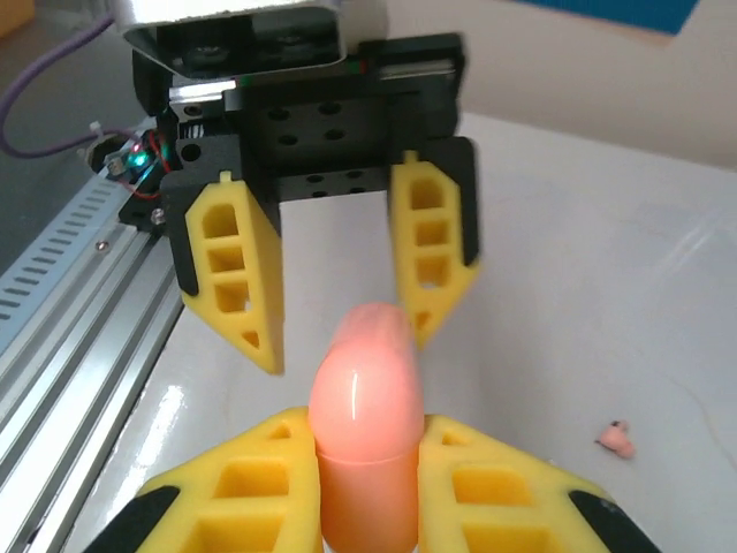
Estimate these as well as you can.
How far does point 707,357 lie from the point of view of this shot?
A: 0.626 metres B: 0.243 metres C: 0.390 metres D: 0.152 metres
C
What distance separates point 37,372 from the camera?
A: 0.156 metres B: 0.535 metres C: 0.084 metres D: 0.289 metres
D
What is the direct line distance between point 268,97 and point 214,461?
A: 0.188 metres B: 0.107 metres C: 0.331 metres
B
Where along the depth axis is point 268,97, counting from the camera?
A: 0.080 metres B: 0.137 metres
B
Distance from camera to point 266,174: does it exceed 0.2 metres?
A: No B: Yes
A
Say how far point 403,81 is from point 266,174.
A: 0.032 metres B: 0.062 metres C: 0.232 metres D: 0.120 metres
B
